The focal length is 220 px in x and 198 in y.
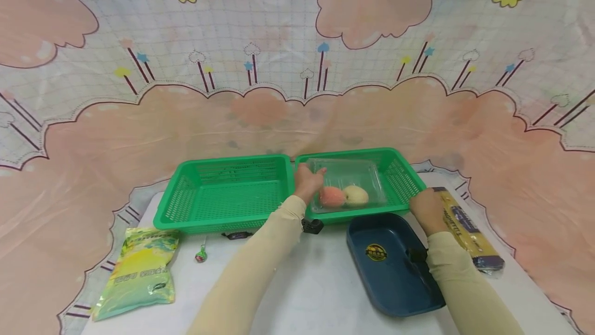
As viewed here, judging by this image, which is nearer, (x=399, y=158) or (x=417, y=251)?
(x=417, y=251)

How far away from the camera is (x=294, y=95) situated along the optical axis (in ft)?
1.82

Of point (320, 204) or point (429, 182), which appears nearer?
point (320, 204)

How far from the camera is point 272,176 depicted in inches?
29.93

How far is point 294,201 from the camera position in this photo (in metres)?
0.46

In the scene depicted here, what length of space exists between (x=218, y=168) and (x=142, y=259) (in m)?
0.33

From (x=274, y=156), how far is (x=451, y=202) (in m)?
0.56

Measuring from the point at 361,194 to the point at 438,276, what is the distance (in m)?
0.25

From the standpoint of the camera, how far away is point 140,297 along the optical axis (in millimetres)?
476

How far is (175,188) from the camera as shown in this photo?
0.63m

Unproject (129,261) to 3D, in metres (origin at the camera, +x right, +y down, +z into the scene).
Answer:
(-0.414, 0.247, 0.528)

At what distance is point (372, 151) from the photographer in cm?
72.0

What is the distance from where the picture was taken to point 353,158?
0.74m

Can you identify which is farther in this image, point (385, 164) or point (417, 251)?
point (385, 164)

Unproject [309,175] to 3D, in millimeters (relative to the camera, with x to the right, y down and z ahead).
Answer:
(15, 21, 522)

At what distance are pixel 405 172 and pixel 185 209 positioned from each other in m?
0.67

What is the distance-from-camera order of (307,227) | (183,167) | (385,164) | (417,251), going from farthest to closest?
(385,164), (183,167), (417,251), (307,227)

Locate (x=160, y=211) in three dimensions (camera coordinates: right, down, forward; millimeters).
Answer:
(-359, 121, 560)

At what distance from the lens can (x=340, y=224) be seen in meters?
0.63

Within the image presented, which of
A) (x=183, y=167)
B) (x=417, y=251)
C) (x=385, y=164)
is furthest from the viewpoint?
(x=385, y=164)

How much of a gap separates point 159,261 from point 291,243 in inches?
13.70

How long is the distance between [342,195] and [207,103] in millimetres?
442

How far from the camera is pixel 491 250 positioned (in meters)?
0.55
